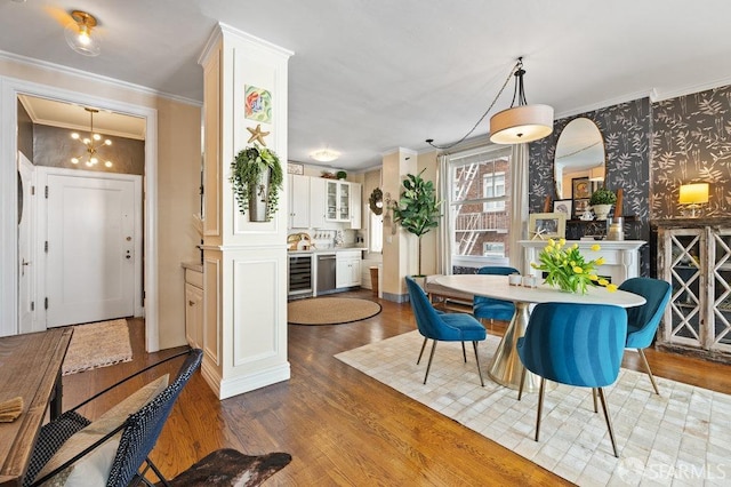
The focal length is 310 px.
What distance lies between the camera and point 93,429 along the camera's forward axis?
103cm

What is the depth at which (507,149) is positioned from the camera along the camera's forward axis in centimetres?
447

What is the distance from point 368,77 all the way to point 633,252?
10.4 feet

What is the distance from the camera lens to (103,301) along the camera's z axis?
4.28 m

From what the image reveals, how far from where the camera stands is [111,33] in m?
2.26

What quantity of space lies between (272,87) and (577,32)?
233cm

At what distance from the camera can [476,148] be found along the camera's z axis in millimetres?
4781

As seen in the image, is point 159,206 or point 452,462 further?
point 159,206

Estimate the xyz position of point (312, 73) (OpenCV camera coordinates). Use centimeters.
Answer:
(-49, -158, 292)

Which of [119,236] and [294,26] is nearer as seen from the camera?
[294,26]

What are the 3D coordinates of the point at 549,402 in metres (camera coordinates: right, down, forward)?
(1.30, 1.12, 2.21)

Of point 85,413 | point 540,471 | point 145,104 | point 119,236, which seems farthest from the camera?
point 119,236

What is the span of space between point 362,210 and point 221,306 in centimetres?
505

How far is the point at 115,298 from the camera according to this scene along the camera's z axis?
14.3 ft

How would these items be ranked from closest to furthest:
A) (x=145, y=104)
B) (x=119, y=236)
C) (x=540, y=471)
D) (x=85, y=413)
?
(x=540, y=471) < (x=85, y=413) < (x=145, y=104) < (x=119, y=236)

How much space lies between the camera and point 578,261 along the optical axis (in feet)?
7.20

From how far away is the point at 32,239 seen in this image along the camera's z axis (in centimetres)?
376

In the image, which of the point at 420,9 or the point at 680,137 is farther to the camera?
the point at 680,137

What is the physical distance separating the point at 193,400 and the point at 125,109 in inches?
108

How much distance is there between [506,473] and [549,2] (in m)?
2.78

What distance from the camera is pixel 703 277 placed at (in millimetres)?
2945

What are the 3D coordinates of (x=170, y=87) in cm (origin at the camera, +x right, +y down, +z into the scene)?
(-191, -153, 307)

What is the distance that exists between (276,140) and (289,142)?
2.76 meters
